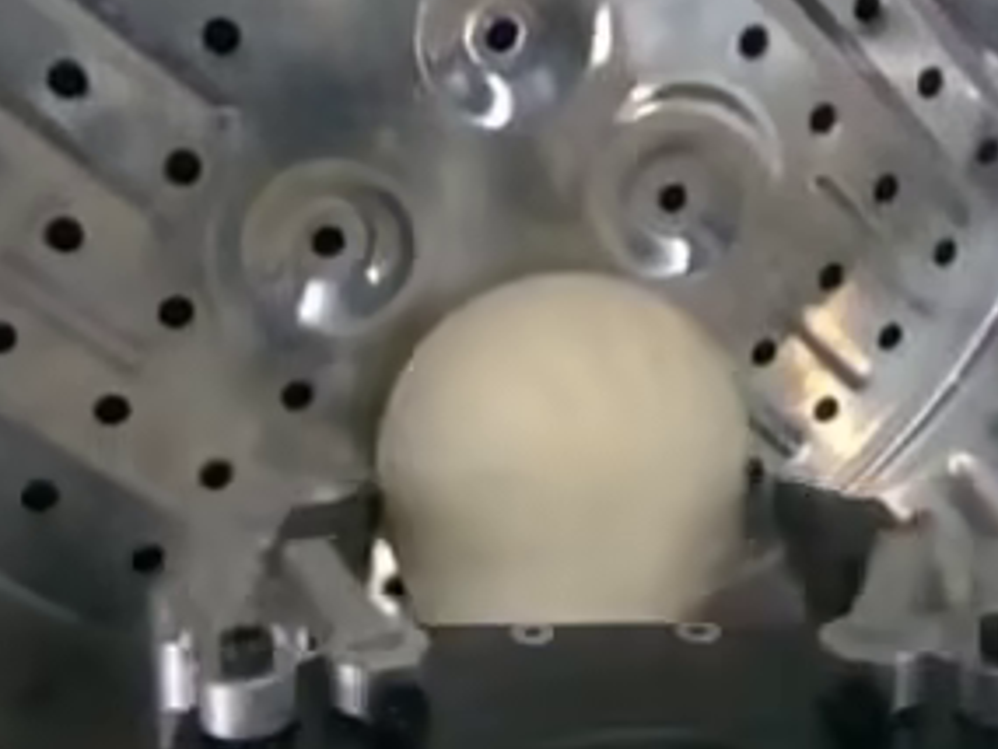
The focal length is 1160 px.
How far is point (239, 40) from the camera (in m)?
0.206
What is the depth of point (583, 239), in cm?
23.7
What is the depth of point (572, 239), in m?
0.237
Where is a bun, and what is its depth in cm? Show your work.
Pixel: (569, 446)
Edge pixels: (383, 449), (751, 449)
Apparent span = 751 − 383 = 368 px
True span ≈ 7.4 cm
Distance from the camera = focal length × true span / apparent span = 1160 × 7.4 / 368 = 23.3 cm
